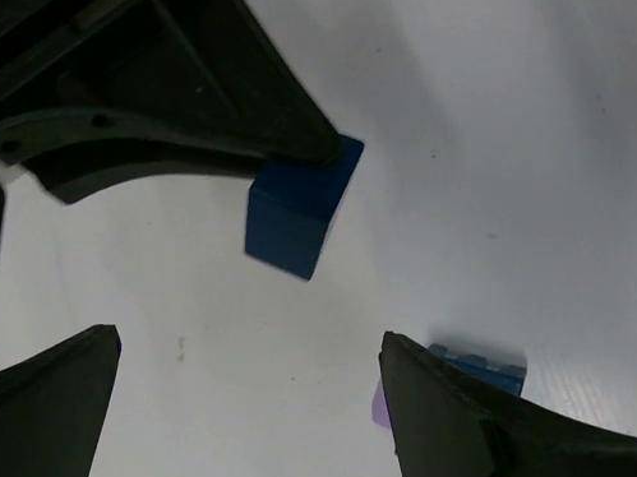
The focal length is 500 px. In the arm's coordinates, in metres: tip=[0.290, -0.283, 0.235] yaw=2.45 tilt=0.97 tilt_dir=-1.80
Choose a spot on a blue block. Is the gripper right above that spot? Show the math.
Blue block: pixel (294, 204)
Spot straight below the gripper: (438, 300)
Error right in the picture ≈ 0.001 m
Error up in the picture ≈ 0.043 m
Picture right, in the arm's axes = (cos(yaw), sin(yaw)) = (cos(2.45), sin(2.45)) = (-0.770, 0.638)
Picture up, in the arm's axes = (-sin(yaw), cos(yaw)) = (-0.638, -0.770)
Move = error right × picture right + error up × picture up = 0.001 × (-0.770, 0.638) + 0.043 × (-0.638, -0.770) = (-0.028, -0.032) m
Target = tip + move = (0.290, -0.283) + (-0.028, -0.032) = (0.262, -0.315) m
Length of the move = √((-0.028)² + (-0.032)²) = 0.043 m
Lined up (within 0.02 m)? 0.043 ≥ 0.02, so no
